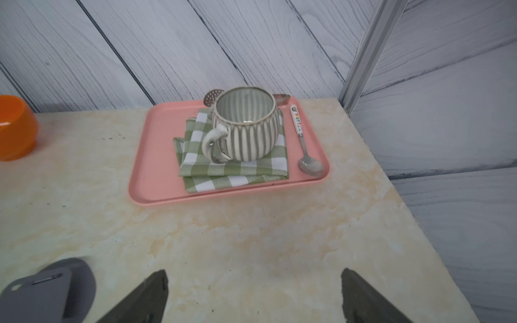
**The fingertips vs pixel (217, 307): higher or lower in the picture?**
Higher

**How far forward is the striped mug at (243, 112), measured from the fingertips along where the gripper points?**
Around 21.7 centimeters

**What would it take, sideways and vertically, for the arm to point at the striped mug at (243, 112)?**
Left: 2.0 centimeters and up: 4.0 centimeters

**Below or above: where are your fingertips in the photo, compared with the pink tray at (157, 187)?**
Below

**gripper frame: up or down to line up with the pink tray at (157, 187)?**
Down

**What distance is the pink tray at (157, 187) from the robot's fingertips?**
Around 22.6 centimeters

